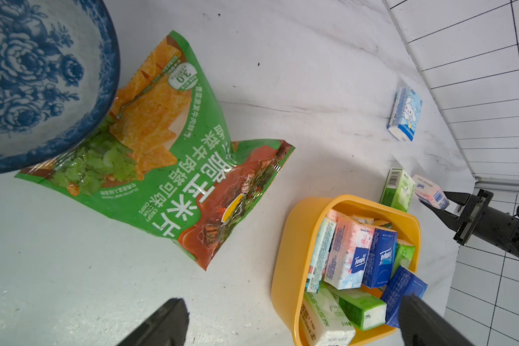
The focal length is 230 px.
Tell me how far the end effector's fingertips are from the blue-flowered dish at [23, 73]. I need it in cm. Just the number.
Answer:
20.2
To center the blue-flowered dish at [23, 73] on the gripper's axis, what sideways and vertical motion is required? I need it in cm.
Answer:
left: 16.3 / up: 7.9
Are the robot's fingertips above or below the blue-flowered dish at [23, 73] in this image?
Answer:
below
